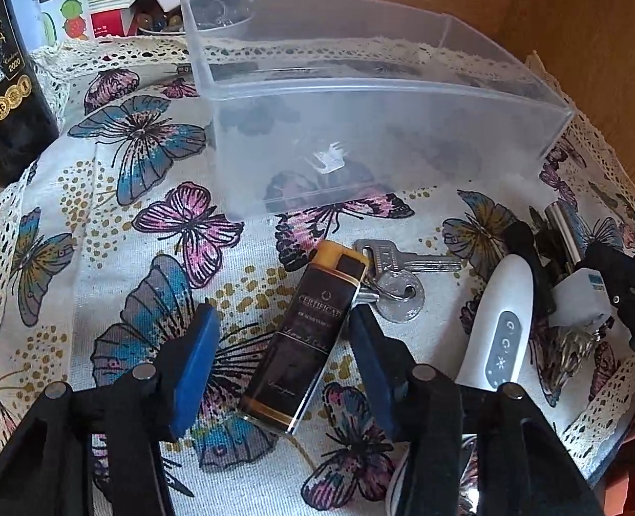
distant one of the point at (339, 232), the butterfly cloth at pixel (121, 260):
The point at (339, 232)
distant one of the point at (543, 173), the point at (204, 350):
The point at (543, 173)
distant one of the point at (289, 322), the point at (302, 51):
The point at (302, 51)
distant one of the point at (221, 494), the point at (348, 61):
The point at (348, 61)
